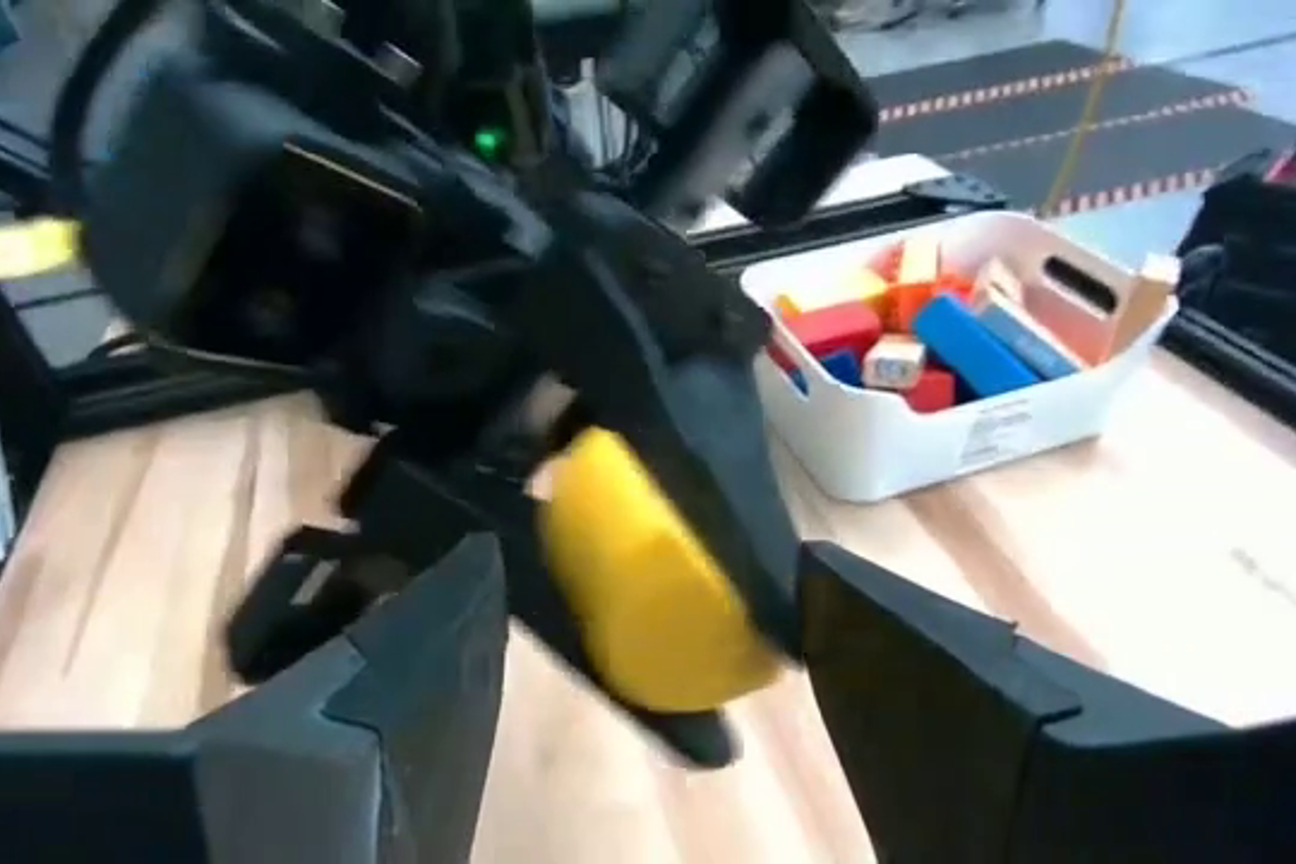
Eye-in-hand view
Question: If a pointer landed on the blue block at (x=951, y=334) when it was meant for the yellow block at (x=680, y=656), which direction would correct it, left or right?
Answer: left

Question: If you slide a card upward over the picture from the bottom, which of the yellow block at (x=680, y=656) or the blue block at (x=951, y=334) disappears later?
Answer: the blue block

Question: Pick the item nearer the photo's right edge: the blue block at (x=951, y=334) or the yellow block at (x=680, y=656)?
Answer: the blue block

